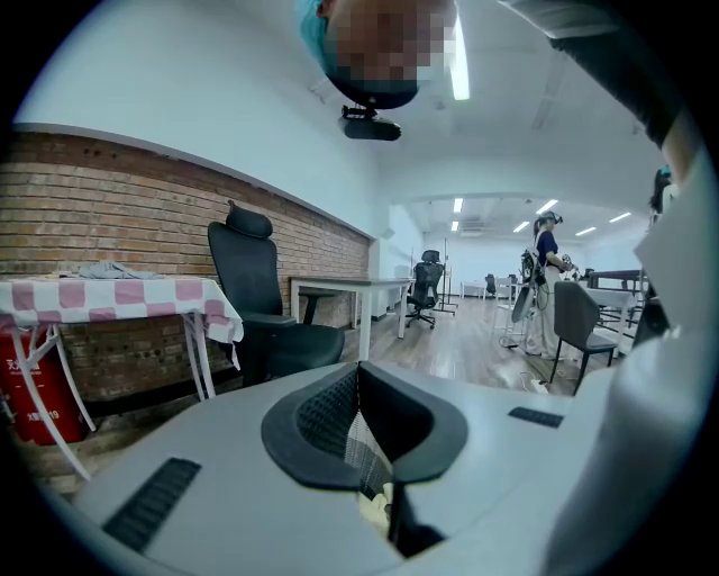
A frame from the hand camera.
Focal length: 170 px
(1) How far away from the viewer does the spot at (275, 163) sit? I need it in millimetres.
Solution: 994 millimetres
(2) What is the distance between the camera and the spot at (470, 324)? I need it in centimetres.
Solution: 249.1 centimetres
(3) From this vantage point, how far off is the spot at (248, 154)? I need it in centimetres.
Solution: 80.8 centimetres
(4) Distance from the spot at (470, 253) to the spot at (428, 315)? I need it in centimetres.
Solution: 333.4 centimetres
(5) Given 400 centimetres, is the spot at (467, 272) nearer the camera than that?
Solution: no
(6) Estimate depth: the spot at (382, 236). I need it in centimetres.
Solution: 270.1 centimetres
